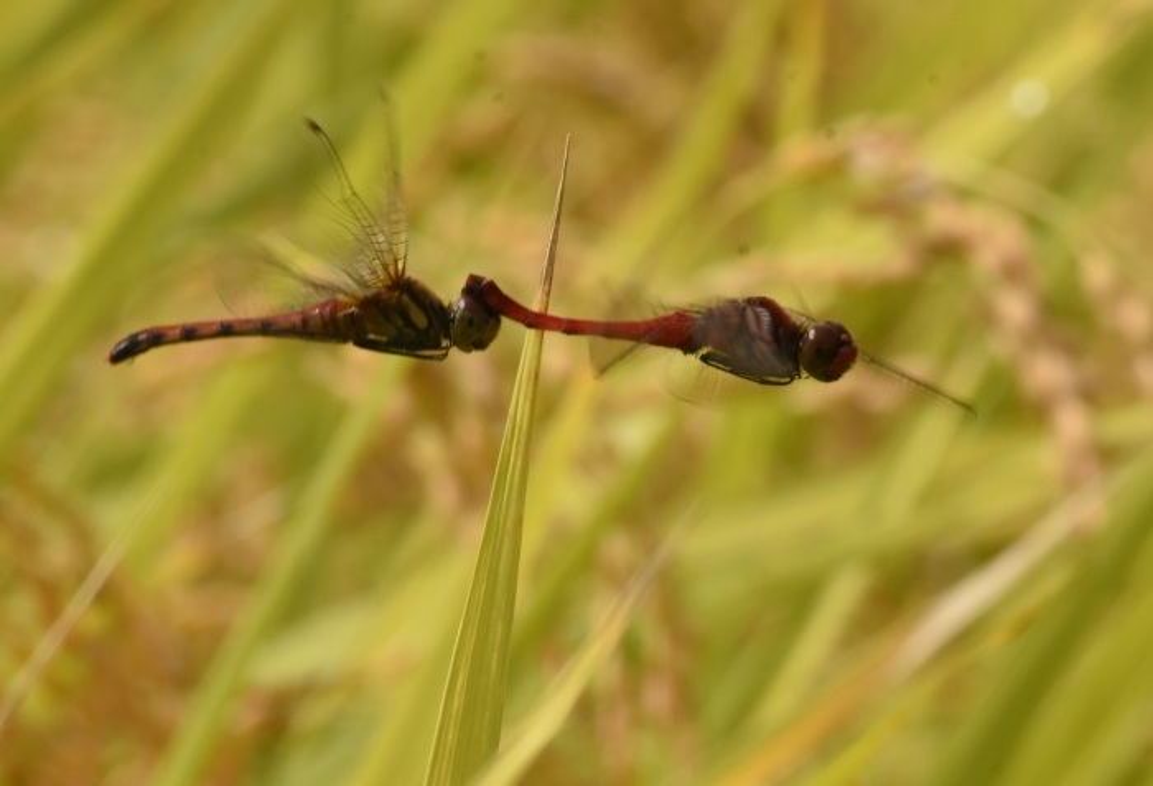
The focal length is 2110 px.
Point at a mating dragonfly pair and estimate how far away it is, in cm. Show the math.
Pixel: (485, 305)
Edge pixels: (122, 338), (966, 404)
Size in the image = sqrt((966 - 122)^2 + (404 - 338)^2) = 847 px
Real size: about 8.2 cm
Depth = focal length * real size / size in the image = 2110 * 8.2 / 847 = 20.4 cm
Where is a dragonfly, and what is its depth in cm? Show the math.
Pixel: (718, 335)
Edge pixels: (462, 295), (970, 409)
Size in the image = sqrt((970 - 462)^2 + (409 - 295)^2) = 521 px
Real size: about 4.9 cm
Depth = focal length * real size / size in the image = 2110 * 4.9 / 521 = 19.8 cm
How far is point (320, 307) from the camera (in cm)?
21.2
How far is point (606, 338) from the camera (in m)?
0.208
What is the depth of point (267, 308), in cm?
22.2
